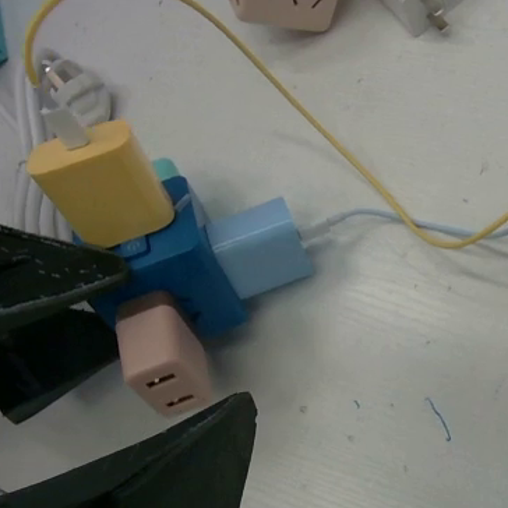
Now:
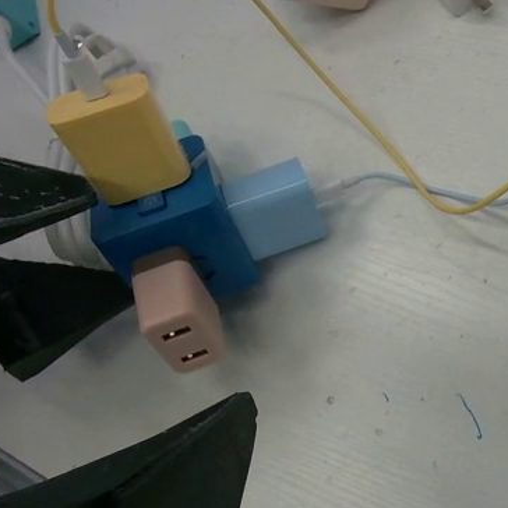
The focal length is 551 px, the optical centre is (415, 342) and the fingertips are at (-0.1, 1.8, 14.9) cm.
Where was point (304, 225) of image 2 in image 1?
[291, 264]
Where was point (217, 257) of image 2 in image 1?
[202, 298]
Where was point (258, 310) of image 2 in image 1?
[245, 348]
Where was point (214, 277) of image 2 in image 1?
[199, 318]
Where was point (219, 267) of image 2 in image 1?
[205, 308]
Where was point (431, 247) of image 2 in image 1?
[420, 280]
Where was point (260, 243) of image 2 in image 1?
[246, 283]
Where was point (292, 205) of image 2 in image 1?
[278, 245]
